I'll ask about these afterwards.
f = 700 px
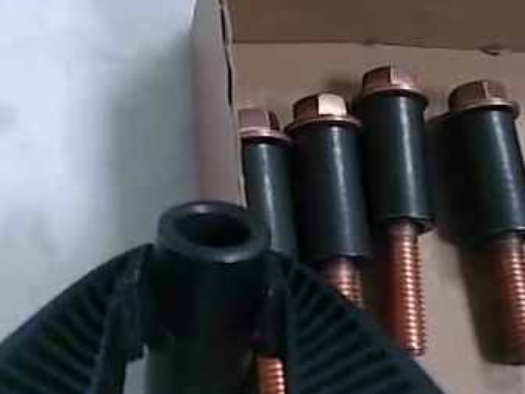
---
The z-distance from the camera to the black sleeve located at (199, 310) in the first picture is 11.8 cm.
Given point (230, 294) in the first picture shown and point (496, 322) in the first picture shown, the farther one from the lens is point (496, 322) in the first picture shown.
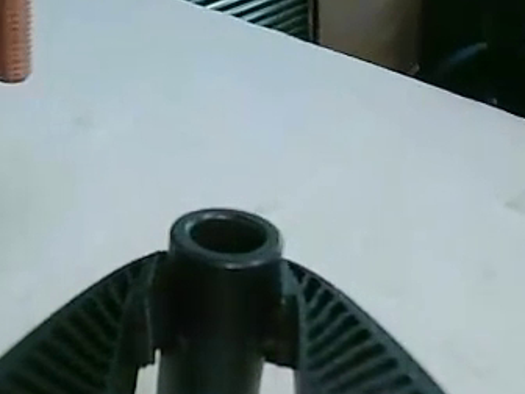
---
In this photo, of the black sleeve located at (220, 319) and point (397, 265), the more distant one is point (397, 265).
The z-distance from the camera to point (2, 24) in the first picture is 19.4 cm.
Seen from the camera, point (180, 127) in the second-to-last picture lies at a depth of 19.4 cm.
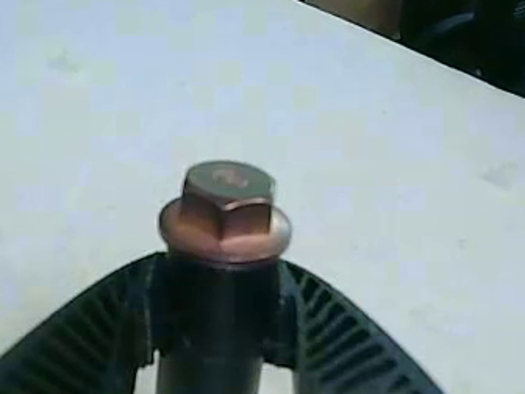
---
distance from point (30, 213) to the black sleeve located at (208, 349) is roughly 23.2 cm
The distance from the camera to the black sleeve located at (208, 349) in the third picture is 12.3 cm.
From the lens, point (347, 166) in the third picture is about 38.1 cm away.
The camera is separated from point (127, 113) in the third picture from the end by 19.2 cm.
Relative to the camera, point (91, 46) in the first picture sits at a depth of 19.7 cm.
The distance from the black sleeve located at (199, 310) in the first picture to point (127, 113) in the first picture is 8.9 cm.
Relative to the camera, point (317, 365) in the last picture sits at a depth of 10.1 cm.
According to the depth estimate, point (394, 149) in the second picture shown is 43.0 cm from the camera.
